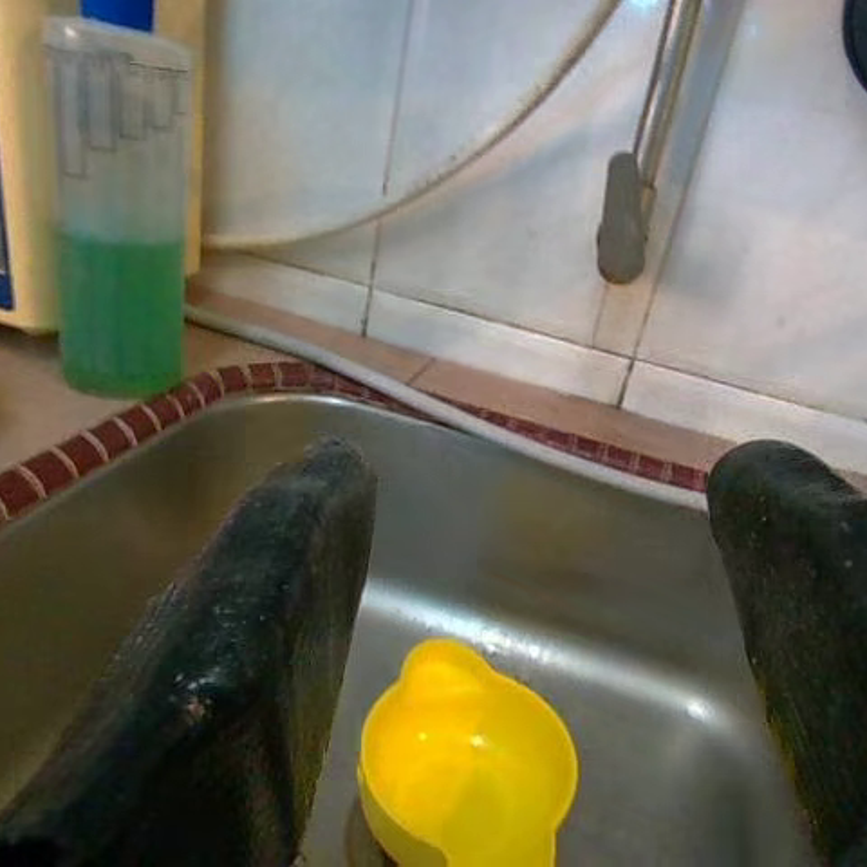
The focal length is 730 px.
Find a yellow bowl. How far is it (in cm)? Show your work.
Location: (466, 772)
Edge pixels: (362, 753), (575, 753)
Size in pixels = 575 - 362 = 213 px
True size ~ 10.7 cm
Depth = focal length * true size / size in pixels = 730 * 10.7 / 213 = 36.7 cm
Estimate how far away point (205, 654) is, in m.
0.056
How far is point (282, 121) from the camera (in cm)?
48.7
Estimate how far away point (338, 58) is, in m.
0.464
